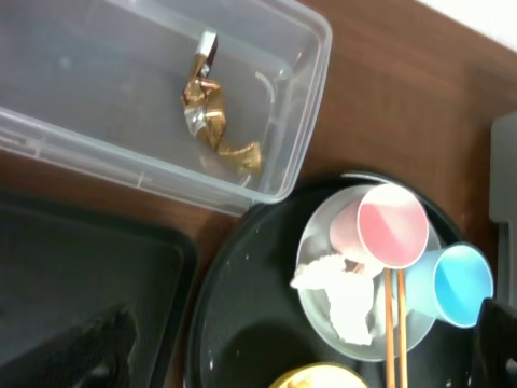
- Is 'go right' good advice for getting the gripper to the light-blue cup located at x=449, y=279, judging by the camera view?
A: yes
B: no
- A: yes
- With the camera's leftward direction counted as positive, is the sideways correction the gripper needs to line up with the light-blue cup located at x=449, y=279 negative or positive?
A: negative
B: positive
- A: negative
- To close up the packing gap between the gripper and the pink cup located at x=379, y=226, which direction should the pink cup located at x=379, y=226 be pushed, as seen from the camera, left or right?
A: right
B: left
- B: left
